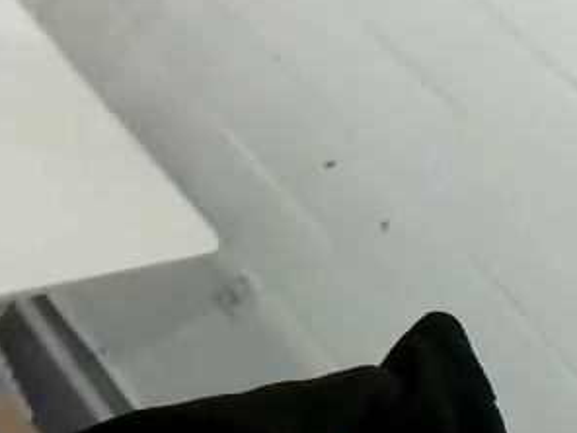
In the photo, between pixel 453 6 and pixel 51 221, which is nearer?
pixel 51 221

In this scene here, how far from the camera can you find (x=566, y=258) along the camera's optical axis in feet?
4.29

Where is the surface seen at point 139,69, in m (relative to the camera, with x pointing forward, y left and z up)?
(1.733, 0.377, 0.374)

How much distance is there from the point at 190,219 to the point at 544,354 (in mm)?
766

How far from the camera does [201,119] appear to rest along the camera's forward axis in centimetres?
166.1

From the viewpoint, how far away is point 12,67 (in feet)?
3.53

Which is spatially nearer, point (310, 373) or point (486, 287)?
point (486, 287)

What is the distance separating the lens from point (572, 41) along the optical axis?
4.146 feet

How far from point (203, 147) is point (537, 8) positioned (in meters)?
0.82

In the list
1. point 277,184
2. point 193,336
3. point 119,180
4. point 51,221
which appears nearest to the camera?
point 51,221

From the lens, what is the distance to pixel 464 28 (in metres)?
1.36

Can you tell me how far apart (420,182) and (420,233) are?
0.10 meters

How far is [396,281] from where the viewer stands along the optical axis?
1.48 meters

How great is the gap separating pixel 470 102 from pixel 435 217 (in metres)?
0.25

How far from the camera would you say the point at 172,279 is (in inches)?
68.89

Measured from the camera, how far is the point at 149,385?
5.970 feet

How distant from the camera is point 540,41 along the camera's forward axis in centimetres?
129.1

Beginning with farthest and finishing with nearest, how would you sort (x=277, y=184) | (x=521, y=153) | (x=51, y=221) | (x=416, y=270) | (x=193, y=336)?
1. (x=193, y=336)
2. (x=277, y=184)
3. (x=416, y=270)
4. (x=521, y=153)
5. (x=51, y=221)

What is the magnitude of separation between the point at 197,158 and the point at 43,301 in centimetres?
67.1

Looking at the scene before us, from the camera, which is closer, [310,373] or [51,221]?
[51,221]

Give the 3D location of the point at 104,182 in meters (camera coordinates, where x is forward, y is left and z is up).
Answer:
(1.009, 0.270, 0.051)

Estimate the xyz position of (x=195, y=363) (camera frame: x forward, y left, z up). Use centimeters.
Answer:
(174.3, 23.4, -37.0)

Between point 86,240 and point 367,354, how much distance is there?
0.82 metres
